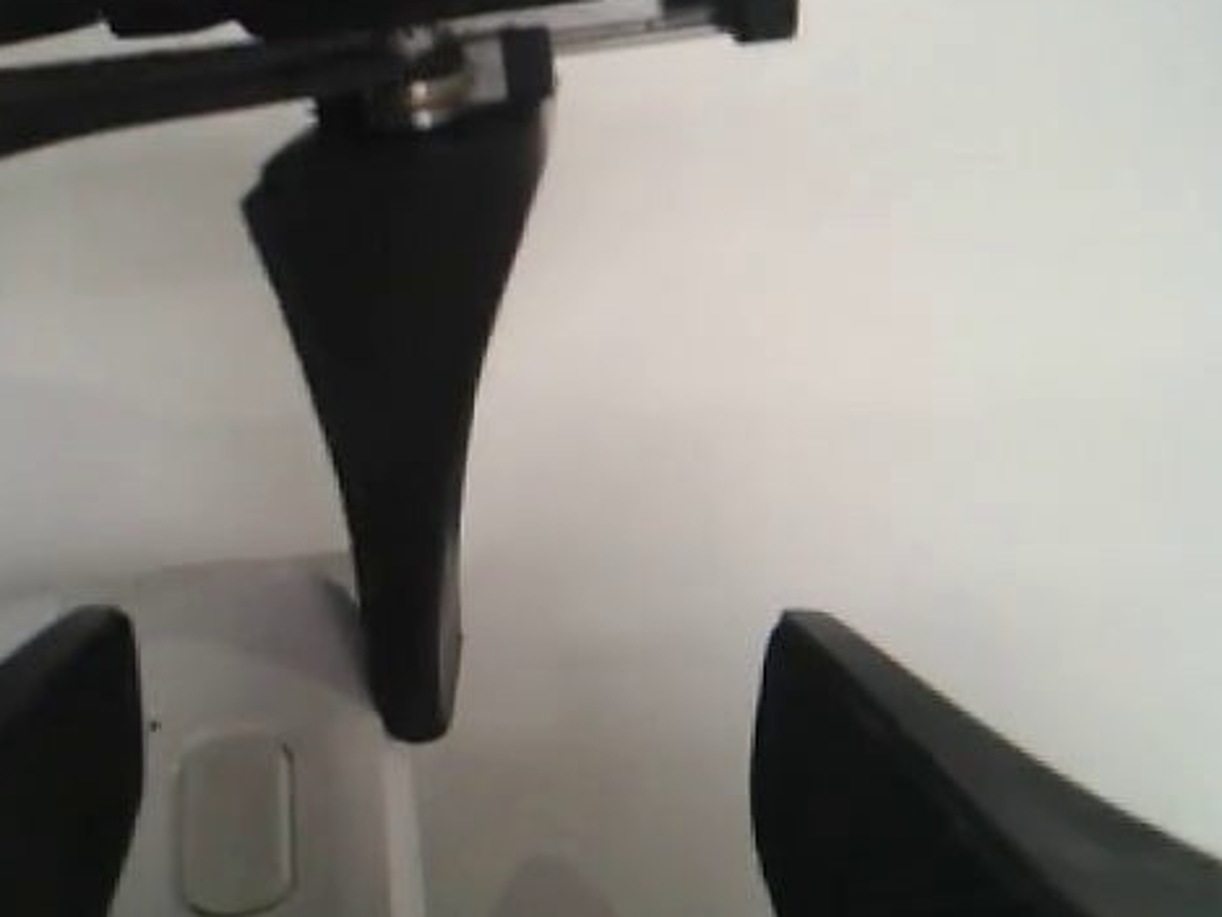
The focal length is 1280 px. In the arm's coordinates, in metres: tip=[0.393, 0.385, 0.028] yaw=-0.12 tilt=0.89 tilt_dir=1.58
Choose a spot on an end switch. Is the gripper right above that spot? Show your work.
End switch: at (238, 827)
Going straight down, the gripper lands at: (489, 862)
Offset right in the picture ≈ -0.025 m
Offset up in the picture ≈ -0.002 m
Picture right, in the arm's axes = (cos(yaw), sin(yaw)) = (cos(-0.12), sin(-0.12)) = (0.993, -0.120)
Picture up, in the arm's axes = (-sin(yaw), cos(yaw)) = (0.120, 0.993)
Move = offset right * picture right + offset up * picture up = -0.025 * (0.993, -0.120) + (-0.002) * (0.120, 0.993) = (-0.025, 0.001) m
New position = tip + move = (0.393, 0.385) + (-0.025, 0.001) = (0.368, 0.386) m
Length of the move = sqrt((-0.025)^2 + 0.001^2) = 0.025 m
Lined up (within 0.02 m)? 0.025 >= 0.02, so no
